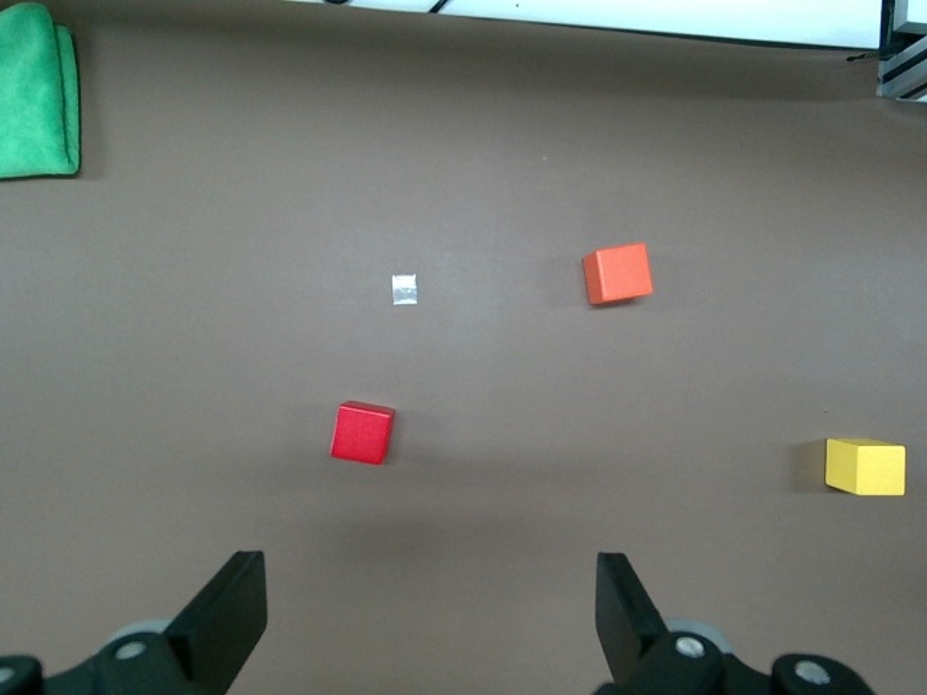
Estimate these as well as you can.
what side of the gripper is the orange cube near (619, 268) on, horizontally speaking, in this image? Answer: right
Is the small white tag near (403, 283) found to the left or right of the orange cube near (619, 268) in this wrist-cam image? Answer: left
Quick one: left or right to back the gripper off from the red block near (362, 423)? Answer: right
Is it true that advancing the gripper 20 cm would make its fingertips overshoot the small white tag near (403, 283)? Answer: no
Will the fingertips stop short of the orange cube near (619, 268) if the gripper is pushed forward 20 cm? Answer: yes
